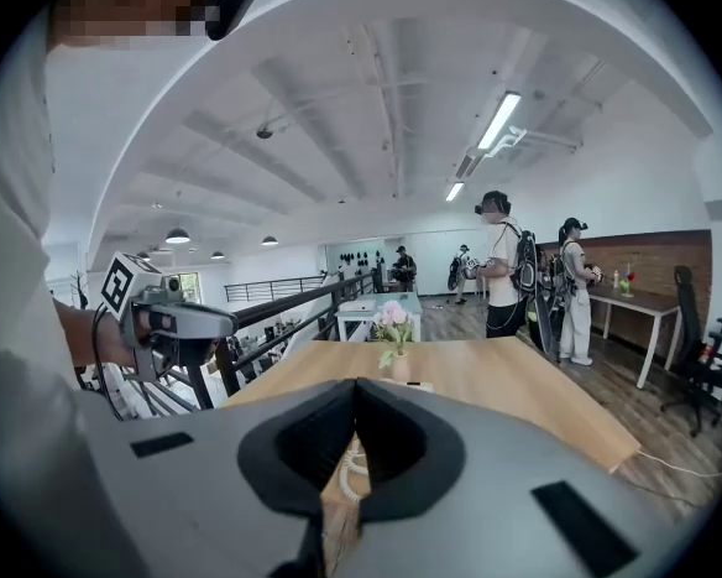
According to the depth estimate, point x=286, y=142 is 2929 mm from the camera.
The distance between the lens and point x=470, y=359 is 705 mm.
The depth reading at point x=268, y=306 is 993 mm.
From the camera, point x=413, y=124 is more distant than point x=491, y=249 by 1295 mm.
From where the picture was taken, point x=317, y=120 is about 2392 mm away.
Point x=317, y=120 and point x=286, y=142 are 916 mm apart.
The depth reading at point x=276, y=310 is 1038 mm.
